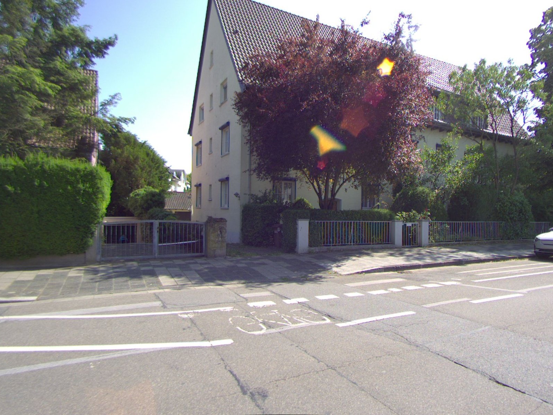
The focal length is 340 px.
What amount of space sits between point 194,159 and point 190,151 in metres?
1.72

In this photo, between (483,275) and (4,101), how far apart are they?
54.7ft

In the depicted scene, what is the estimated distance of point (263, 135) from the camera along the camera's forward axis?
12.9 metres

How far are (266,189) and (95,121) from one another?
7.81m

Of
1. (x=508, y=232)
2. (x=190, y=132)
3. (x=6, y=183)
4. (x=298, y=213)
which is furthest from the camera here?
(x=190, y=132)

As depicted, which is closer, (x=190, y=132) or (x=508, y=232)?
(x=508, y=232)

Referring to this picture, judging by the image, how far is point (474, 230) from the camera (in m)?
16.8

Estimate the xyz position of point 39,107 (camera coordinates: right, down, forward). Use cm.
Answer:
(-1042, -424, 1529)

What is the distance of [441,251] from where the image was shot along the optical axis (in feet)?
39.0

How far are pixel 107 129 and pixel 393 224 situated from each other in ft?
43.8

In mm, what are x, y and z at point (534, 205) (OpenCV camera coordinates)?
(15348, -108, 19810)

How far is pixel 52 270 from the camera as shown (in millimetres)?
7643

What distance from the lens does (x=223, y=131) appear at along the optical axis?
20.1 metres

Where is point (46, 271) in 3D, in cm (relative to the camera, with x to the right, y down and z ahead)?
(-511, 137, 770)

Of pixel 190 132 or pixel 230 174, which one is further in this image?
pixel 190 132

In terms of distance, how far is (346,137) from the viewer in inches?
432

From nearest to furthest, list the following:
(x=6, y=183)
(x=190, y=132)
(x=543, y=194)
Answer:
(x=6, y=183)
(x=543, y=194)
(x=190, y=132)

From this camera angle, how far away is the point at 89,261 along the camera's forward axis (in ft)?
28.7

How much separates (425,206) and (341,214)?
602 cm

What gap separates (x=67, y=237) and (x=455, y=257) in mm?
11501

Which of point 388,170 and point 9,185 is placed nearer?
point 9,185

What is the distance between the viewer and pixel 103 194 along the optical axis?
31.5 feet

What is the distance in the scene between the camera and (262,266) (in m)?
8.91
